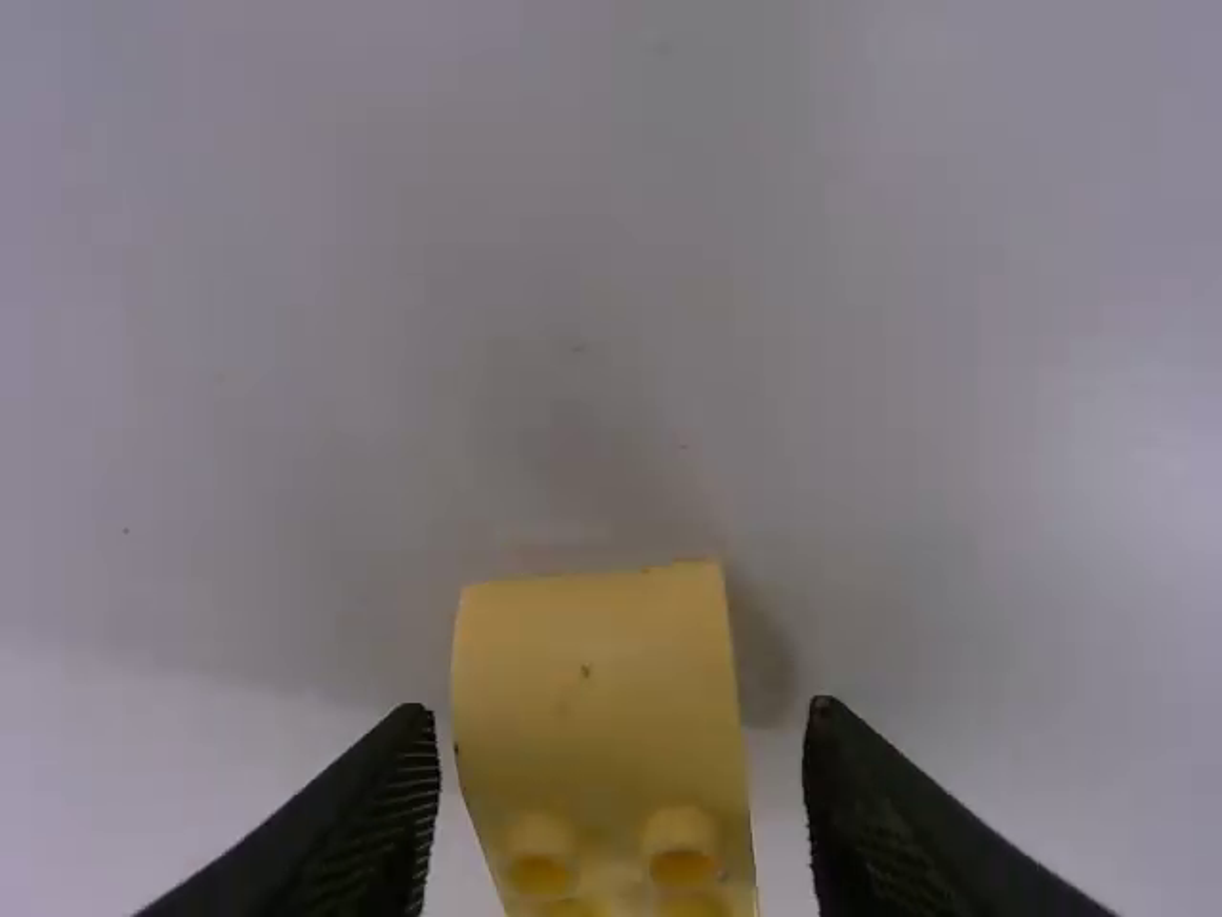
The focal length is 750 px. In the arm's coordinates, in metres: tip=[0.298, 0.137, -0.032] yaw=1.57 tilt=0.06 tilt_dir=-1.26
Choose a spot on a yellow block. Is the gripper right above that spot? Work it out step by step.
Yellow block: at (600, 753)
Where the gripper would land: (618, 742)
Error right in the image ~ -0.001 m
Error up in the image ~ 0.012 m
Image right, in the arm's axes = (cos(yaw), sin(yaw)) = (cos(1.57), sin(1.57)) = (0.001, 1.000)
Image up, in the arm's axes = (-sin(yaw), cos(yaw)) = (-1.000, 0.001)
Move = error right * image right + error up * image up = -0.001 * (0.001, 1.000) + 0.012 * (-1.000, 0.001) = (-0.012, -0.001) m
Target = tip + move = (0.298, 0.137) + (-0.012, -0.001) = (0.286, 0.136) m
Distance to move = sqrt((-0.012)**2 + (-0.001)**2) = 0.012 m
Lined up (within 0.02 m)? 0.012 < 0.02, so yes
